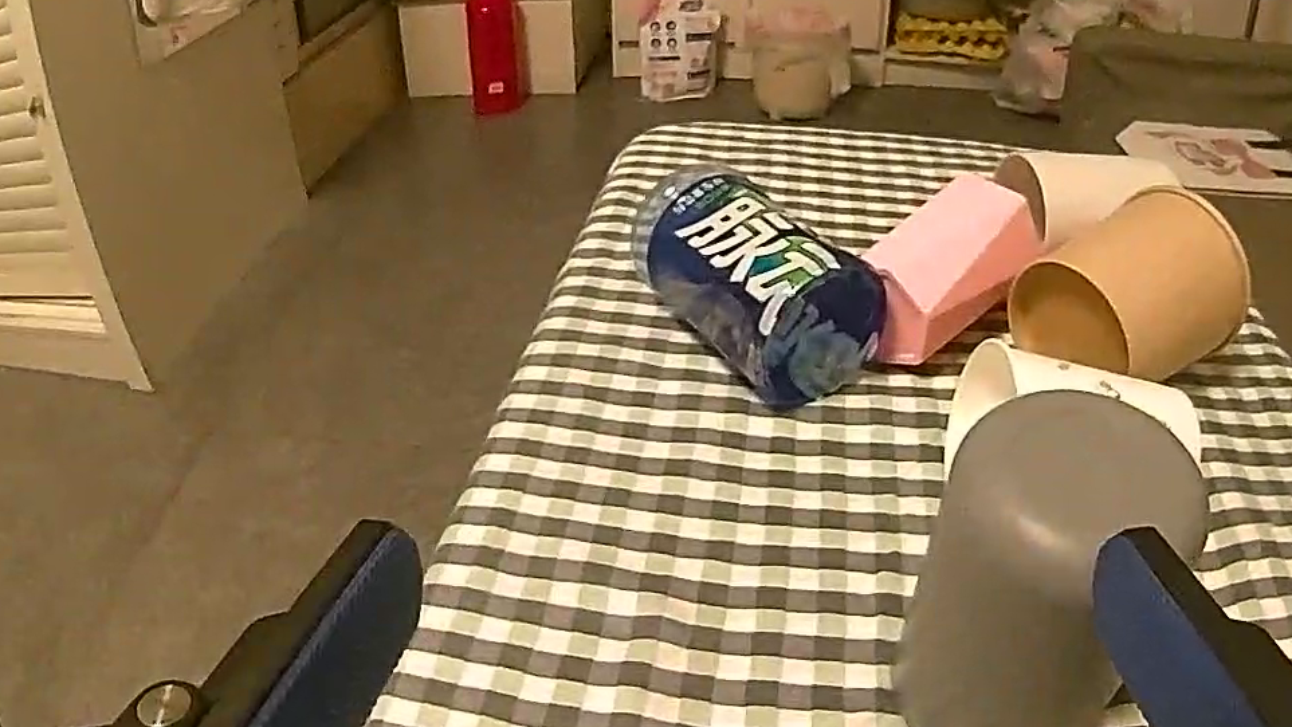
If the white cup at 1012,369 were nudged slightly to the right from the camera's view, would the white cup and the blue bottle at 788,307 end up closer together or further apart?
Further apart
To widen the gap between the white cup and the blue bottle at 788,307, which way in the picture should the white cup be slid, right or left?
Right
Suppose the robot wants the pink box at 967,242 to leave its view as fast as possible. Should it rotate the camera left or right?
Left
